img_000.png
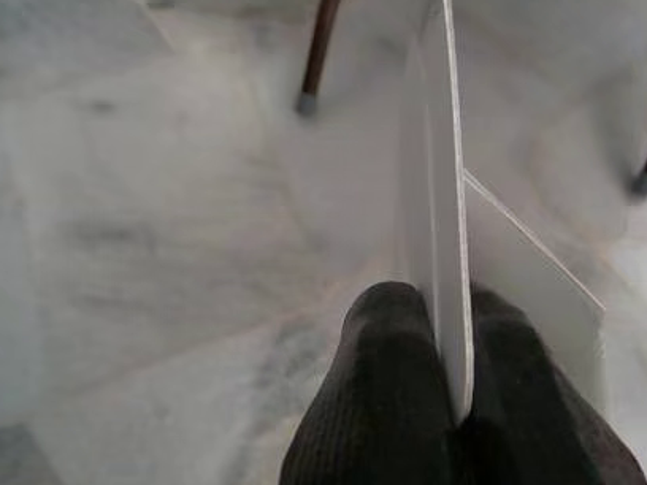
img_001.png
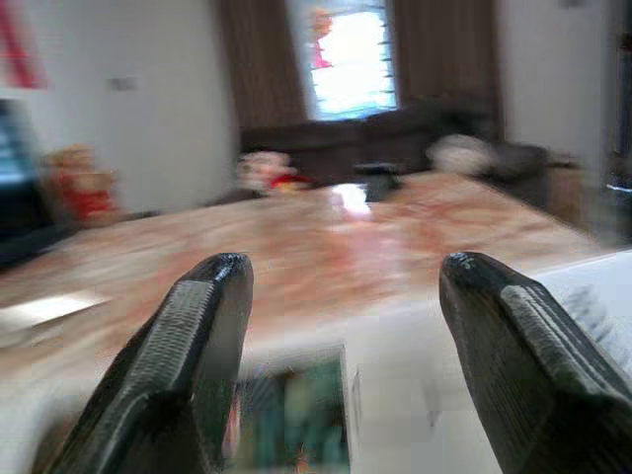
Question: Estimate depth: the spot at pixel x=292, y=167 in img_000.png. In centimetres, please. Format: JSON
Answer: {"value_cm": 81.1}

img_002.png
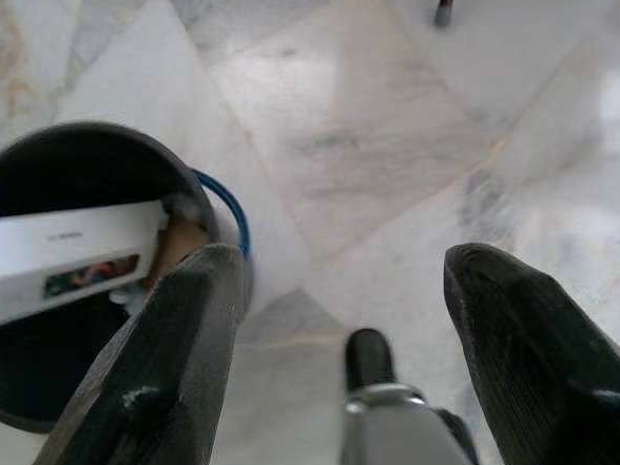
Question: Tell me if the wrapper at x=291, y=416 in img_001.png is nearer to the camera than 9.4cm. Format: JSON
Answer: {"value": false}

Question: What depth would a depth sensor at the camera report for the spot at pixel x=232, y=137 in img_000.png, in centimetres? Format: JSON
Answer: {"value_cm": 82.5}

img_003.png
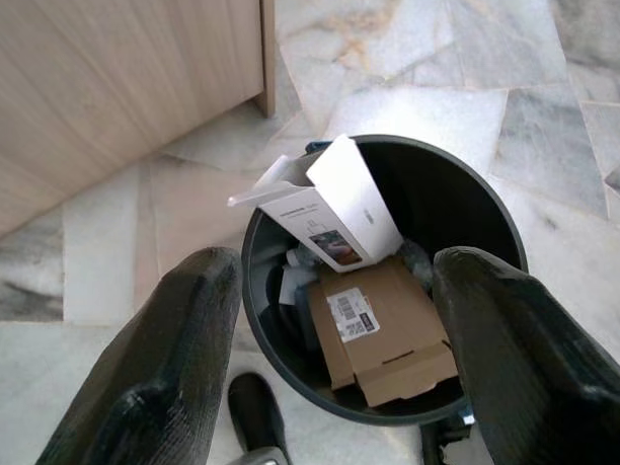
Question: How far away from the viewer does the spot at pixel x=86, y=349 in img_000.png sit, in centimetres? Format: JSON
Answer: {"value_cm": 73.1}

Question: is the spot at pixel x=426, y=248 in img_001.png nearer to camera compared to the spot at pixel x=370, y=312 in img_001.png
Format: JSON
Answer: {"value": false}

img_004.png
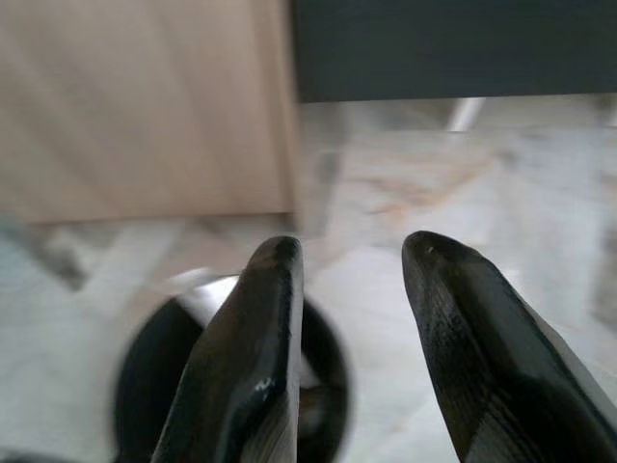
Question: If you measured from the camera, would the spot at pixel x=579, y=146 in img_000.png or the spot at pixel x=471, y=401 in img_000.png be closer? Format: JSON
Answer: {"value": "spot at pixel x=471, y=401 in img_000.png"}

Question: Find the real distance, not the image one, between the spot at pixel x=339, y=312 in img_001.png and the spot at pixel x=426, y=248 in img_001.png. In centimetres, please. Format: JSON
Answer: {"value_cm": 16.6}

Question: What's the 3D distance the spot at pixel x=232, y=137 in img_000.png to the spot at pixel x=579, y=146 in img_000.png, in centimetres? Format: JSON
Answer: {"value_cm": 44.5}

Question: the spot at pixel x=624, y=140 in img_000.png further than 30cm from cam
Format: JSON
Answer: {"value": true}

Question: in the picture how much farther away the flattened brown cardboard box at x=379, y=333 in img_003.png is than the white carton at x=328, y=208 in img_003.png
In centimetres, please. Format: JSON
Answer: {"value_cm": 8.5}

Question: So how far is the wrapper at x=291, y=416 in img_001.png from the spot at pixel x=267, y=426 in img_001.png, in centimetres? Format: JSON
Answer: {"value_cm": 1.4}

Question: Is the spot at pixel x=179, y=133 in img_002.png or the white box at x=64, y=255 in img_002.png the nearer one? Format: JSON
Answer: {"value": "white box at x=64, y=255 in img_002.png"}

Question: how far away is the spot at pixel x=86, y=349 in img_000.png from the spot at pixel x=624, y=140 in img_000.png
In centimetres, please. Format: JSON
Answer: {"value_cm": 71.6}

